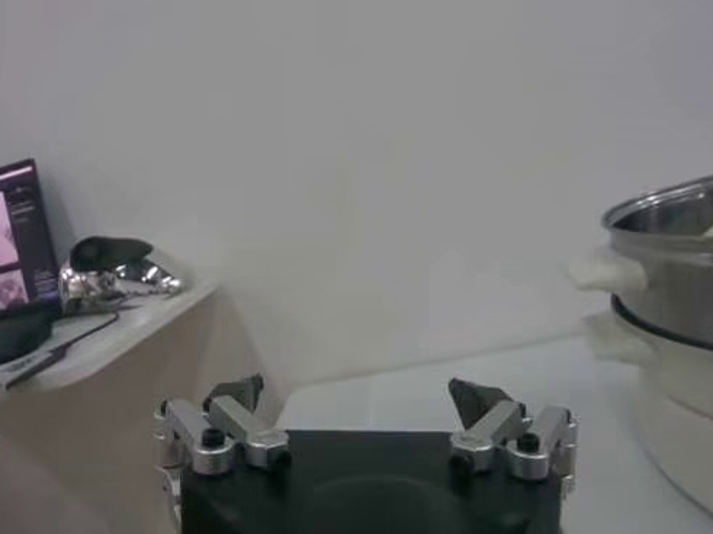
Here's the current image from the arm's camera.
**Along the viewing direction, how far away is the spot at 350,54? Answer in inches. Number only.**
26.4

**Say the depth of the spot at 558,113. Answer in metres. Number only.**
0.658

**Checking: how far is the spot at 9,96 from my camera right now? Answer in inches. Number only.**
29.1

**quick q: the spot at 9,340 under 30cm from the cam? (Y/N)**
N

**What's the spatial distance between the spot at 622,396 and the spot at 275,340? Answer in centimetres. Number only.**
49.3

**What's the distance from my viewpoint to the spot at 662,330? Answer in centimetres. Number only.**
33.1

